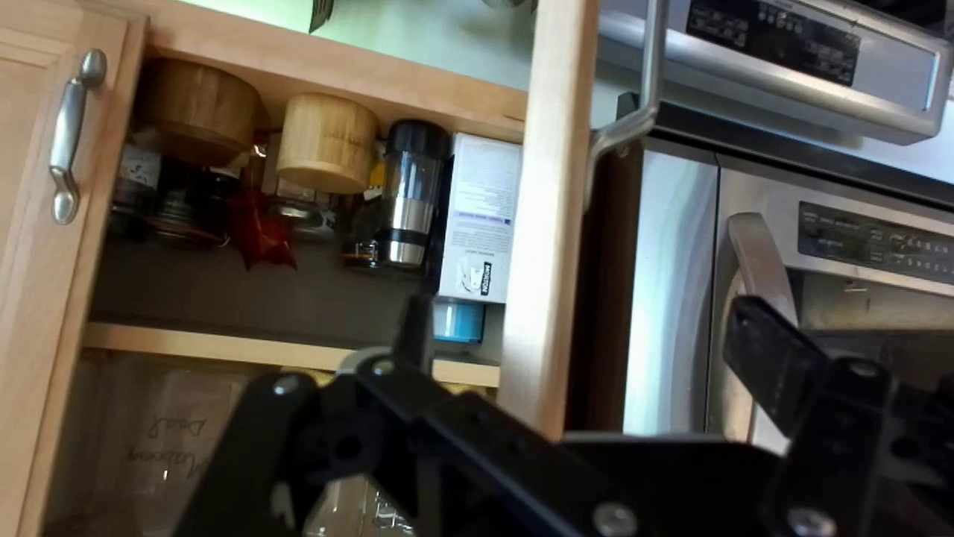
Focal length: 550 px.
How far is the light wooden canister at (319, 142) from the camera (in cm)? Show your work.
Actual size ≈ 8.2 cm
Edges: (282, 136), (372, 151)
Size in the image = √((372 - 282)² + (151 - 136)²) = 91 px
Distance from the camera = focal length × actual size / size in the image = 550 × 8.2 / 91 = 49.6 cm
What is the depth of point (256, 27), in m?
0.453
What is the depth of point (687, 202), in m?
0.451
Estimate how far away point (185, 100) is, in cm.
45.9
